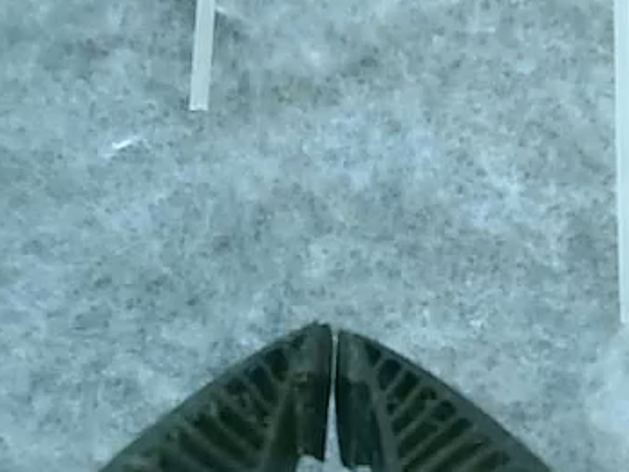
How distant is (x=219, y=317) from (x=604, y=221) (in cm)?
6.7

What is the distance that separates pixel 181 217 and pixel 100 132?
0.83 inches

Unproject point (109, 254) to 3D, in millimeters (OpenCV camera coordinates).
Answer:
(-35, 3, 142)

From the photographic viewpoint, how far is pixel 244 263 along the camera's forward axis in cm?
14.0

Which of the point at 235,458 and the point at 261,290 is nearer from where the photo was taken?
the point at 235,458

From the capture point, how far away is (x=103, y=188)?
0.144 m

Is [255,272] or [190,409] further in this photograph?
[255,272]

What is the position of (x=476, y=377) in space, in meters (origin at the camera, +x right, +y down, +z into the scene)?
(0.027, 0.023, 0.134)

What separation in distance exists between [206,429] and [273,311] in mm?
36

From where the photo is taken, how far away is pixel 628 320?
13.2cm

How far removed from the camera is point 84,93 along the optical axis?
0.147 meters

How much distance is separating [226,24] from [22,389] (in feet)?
0.231

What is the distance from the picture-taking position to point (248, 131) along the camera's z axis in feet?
0.466

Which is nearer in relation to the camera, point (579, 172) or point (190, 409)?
point (190, 409)

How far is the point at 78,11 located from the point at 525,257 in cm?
9.0

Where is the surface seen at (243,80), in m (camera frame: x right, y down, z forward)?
(-0.012, -0.027, 0.143)

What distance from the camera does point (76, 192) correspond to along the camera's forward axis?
0.145 metres

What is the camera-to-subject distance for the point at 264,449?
100 millimetres

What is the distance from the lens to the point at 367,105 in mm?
140

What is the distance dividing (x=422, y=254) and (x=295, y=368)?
0.034 meters

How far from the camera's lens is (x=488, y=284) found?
0.443 ft
